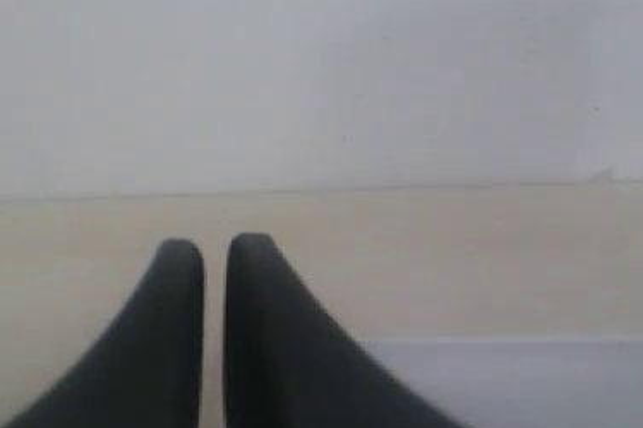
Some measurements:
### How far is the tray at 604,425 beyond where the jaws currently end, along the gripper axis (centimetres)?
25.1

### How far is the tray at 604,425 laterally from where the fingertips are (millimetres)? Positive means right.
198

